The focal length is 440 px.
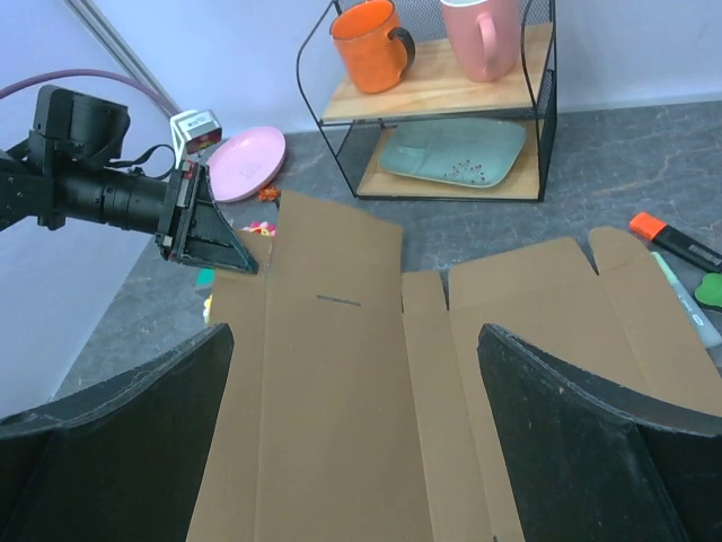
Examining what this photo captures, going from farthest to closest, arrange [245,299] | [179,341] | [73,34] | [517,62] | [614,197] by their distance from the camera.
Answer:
[73,34]
[179,341]
[614,197]
[517,62]
[245,299]

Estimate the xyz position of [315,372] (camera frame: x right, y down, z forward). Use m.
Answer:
(-0.046, 0.105, 0.467)

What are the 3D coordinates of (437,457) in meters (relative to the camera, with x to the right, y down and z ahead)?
(0.084, 0.201, 0.475)

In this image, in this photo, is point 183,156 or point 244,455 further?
point 183,156

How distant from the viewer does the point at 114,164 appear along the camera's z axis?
43.2 centimetres

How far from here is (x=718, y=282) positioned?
457 mm

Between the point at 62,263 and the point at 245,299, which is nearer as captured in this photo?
the point at 245,299

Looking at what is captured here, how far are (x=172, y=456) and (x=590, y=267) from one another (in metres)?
0.539

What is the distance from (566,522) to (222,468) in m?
0.339

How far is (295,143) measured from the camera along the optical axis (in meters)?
0.900

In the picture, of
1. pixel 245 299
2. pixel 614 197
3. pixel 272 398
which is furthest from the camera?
pixel 614 197

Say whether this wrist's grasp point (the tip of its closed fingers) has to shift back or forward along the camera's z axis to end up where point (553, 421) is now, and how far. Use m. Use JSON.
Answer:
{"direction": "back", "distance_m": 0.056}

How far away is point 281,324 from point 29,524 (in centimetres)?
40.7

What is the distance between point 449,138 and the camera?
27.72 inches

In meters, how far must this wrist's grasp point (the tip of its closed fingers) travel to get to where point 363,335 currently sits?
0.380

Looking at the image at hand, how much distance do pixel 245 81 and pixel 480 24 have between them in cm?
56.5

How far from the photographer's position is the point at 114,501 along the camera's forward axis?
0.079m

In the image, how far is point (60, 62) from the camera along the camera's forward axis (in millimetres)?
797

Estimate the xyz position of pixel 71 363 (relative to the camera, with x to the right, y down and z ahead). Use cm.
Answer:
(-56.2, 17.7, 85.3)

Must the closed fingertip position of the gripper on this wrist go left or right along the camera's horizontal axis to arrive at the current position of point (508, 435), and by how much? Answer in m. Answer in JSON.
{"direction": "right", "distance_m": 0.043}

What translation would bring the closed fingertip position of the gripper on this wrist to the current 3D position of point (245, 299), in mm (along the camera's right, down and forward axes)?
(-116, 8, 309)

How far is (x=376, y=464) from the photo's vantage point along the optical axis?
1.484 feet

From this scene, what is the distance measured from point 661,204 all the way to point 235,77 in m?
0.767

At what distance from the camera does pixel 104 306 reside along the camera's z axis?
859 millimetres

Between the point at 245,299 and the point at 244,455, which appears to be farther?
the point at 245,299

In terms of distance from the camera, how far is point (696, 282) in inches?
18.85

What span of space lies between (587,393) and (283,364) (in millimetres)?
388
